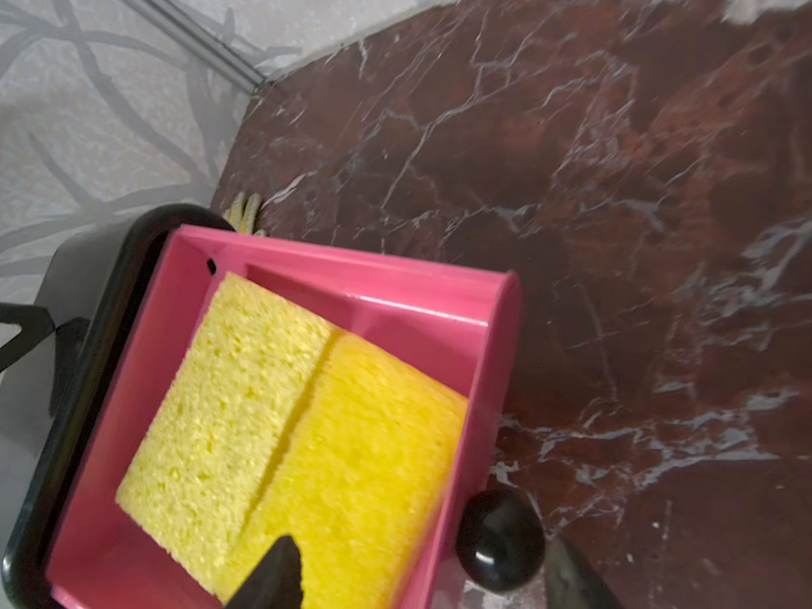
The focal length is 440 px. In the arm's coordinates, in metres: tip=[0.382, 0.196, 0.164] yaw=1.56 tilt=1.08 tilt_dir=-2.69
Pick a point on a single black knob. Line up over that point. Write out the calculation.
Single black knob: pixel (497, 539)
Where the gripper would land: (636, 546)
Offset right in the image ≈ -0.012 m
Offset up in the image ≈ 0.002 m
Image right, in the arm's axes = (cos(yaw), sin(yaw)) = (cos(1.56), sin(1.56)) = (0.011, 1.000)
Image up, in the arm's axes = (-sin(yaw), cos(yaw)) = (-1.000, 0.011)
Move = offset right × image right + offset up × image up = -0.012 × (0.011, 1.000) + 0.002 × (-1.000, 0.011) = (-0.002, -0.012) m
Goal = tip + move = (0.382, 0.196) + (-0.002, -0.012) = (0.380, 0.184) m
Distance to move = √((-0.002)² + (-0.012)²) = 0.012 m
Lined up before the move (within 0.02 m)? 0.012 < 0.02, so yes
